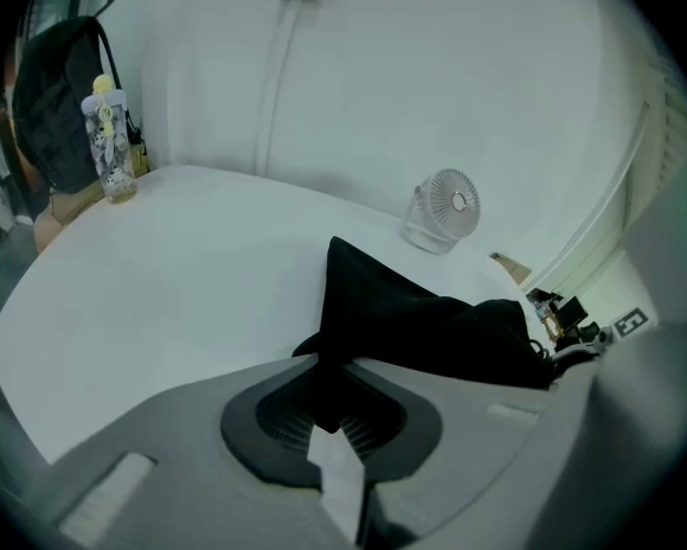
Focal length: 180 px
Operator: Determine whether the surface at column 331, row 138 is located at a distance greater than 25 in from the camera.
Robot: No.
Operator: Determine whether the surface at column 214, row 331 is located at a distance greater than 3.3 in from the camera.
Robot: Yes.
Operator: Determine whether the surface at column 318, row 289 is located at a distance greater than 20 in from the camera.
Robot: No.
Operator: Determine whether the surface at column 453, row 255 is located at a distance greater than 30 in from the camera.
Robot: No.
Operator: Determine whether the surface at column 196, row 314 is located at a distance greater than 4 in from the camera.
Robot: Yes.
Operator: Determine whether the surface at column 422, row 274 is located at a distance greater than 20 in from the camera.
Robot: No.
